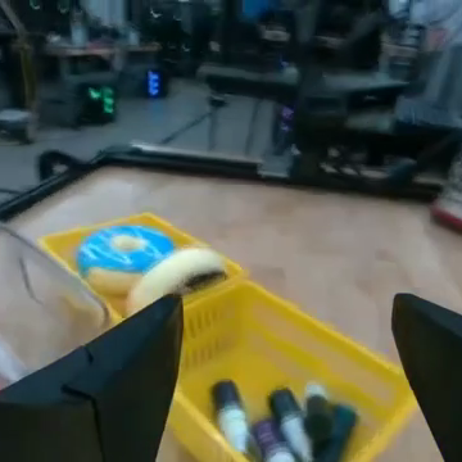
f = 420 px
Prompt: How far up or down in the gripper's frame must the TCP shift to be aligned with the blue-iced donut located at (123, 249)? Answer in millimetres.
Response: Move 73 mm down.

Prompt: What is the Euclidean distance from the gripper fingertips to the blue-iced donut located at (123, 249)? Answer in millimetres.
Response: roughly 260 mm

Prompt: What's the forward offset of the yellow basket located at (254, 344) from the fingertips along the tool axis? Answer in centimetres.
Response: 17.6 cm more.

